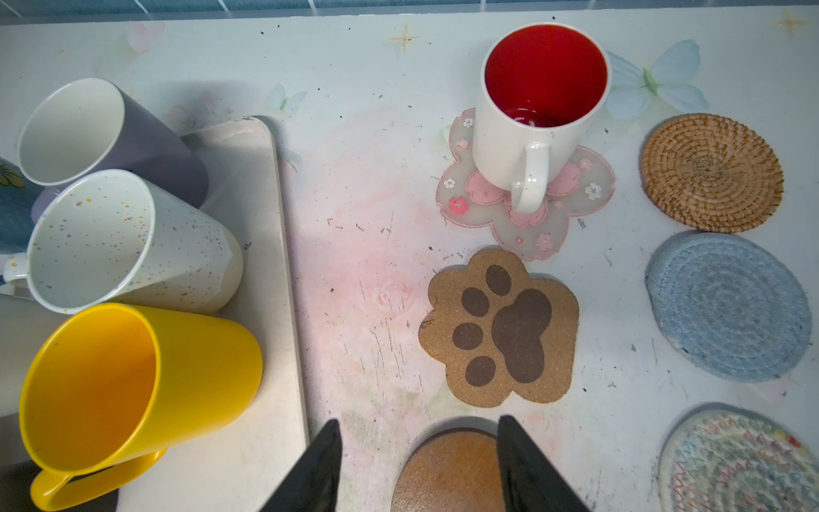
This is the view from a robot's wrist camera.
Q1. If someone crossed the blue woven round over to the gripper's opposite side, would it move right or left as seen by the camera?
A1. left

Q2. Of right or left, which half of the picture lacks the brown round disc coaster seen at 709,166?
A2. left

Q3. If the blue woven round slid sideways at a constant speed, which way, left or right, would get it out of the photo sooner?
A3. right

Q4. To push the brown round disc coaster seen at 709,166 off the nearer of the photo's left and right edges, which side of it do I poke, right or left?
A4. left

